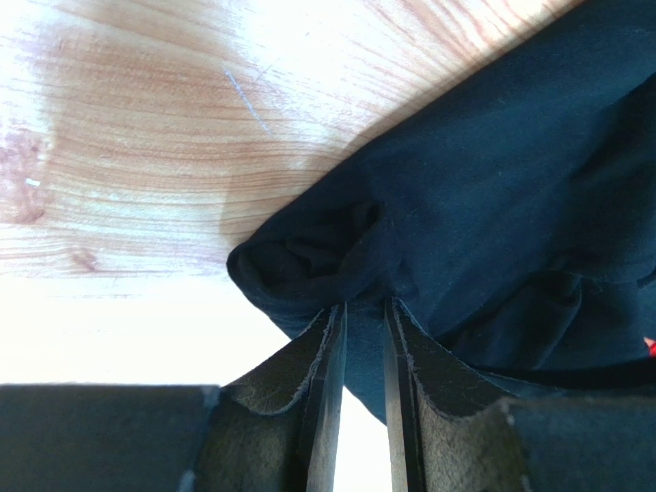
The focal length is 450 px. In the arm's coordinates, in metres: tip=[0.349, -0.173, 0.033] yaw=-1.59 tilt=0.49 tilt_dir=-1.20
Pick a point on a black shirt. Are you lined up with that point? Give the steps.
Black shirt: at (560, 173)
Spot straight below the gripper: (360, 300)
Offset right in the picture ~ 0.096 m
Offset up in the picture ~ 0.019 m
Picture right, in the arm's axes = (cos(yaw), sin(yaw)) = (cos(-1.59), sin(-1.59)) = (-0.019, -1.000)
Picture up, in the arm's axes = (-sin(yaw), cos(yaw)) = (1.000, -0.019)
Move = offset right * picture right + offset up * picture up = 0.096 * (-0.019, -1.000) + 0.019 * (1.000, -0.019) = (0.017, -0.096) m
New position = tip + move = (0.349, -0.173) + (0.017, -0.096) = (0.366, -0.269) m
Distance to move = sqrt(0.017**2 + (-0.096)**2) = 0.097 m
Lined up (within 0.02 m)? 0.097 >= 0.02, so no
